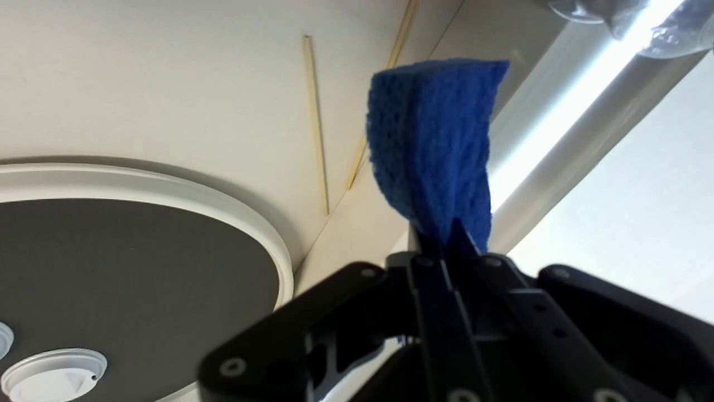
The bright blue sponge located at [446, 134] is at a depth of 0.141m.
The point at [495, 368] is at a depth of 0.087m.
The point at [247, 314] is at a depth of 0.530m.
